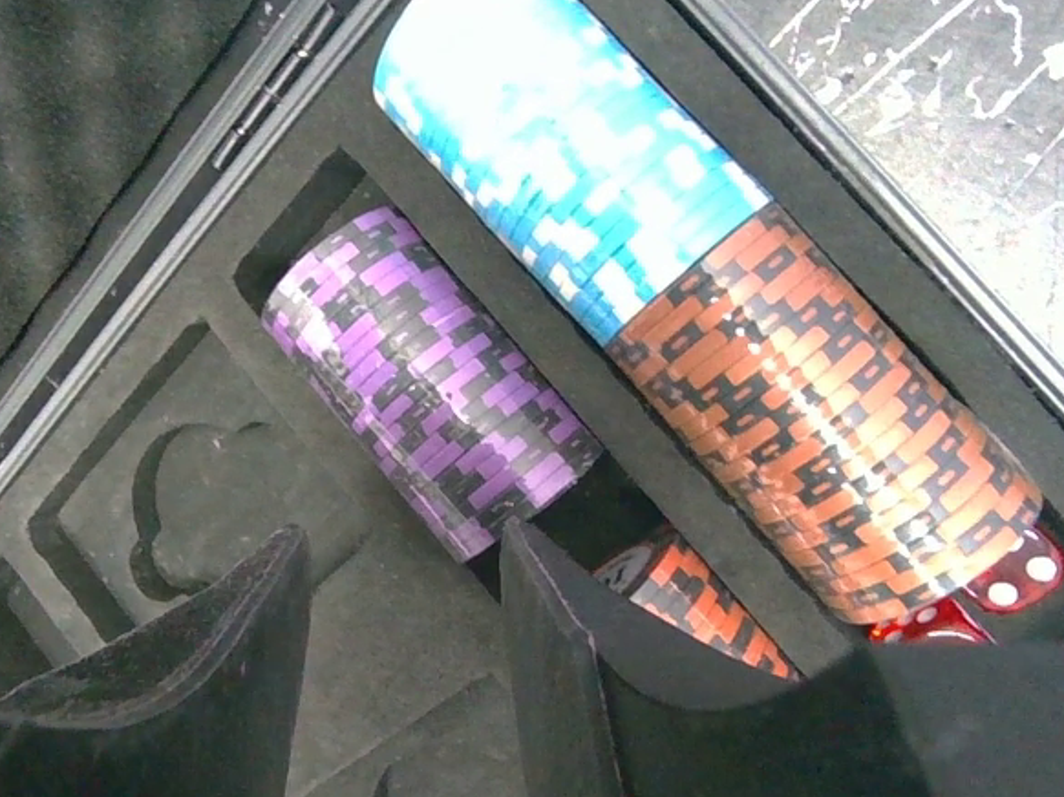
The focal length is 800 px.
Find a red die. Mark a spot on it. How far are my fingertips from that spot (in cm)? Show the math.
Where the fingertips would meet: pixel (406, 537), depth ≈ 14.9 cm
Red die: pixel (1026, 574), depth ≈ 14.2 cm
Ahead = object depth - fingertip depth = 14.2 - 14.9 = -0.7 cm
Right of the fingertips ≈ 11.2 cm
Down from the fingertips ≈ 0.6 cm
Straight-line distance = sqrt(ahead^2 + right^2 + down^2) = sqrt((-0.7)^2 + 11.2^2 + 0.6^2) = 11.2 cm
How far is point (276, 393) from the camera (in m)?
0.184
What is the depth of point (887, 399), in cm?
12.8
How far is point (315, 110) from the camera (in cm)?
16.7
